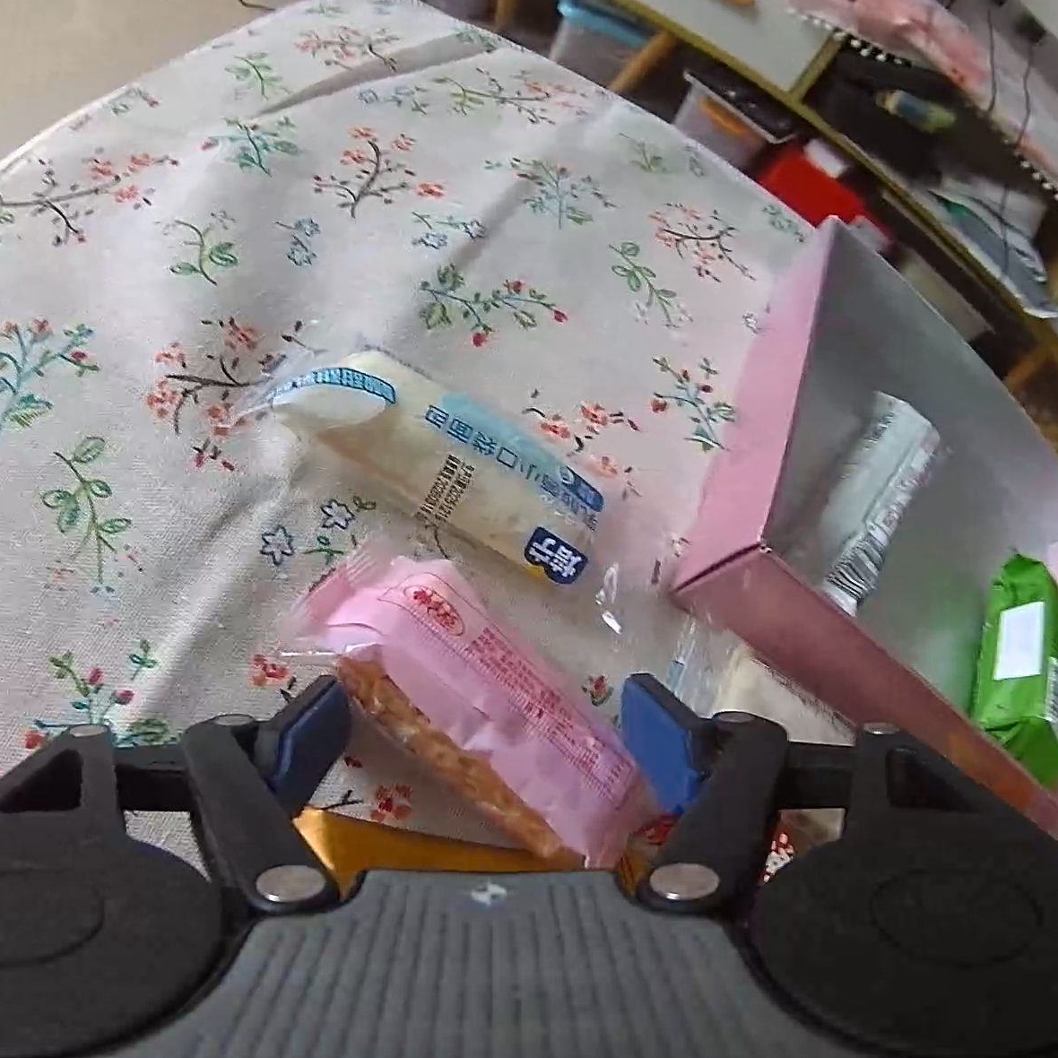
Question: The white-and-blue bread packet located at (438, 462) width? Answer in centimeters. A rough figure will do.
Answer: 3 cm.

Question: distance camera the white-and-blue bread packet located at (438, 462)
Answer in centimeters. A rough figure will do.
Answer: 17 cm.

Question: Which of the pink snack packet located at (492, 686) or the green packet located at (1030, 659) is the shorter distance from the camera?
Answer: The pink snack packet.

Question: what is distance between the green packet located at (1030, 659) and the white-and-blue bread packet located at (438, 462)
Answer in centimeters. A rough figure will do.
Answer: 25 cm.

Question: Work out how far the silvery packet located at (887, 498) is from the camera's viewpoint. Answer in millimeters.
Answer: 201 mm.

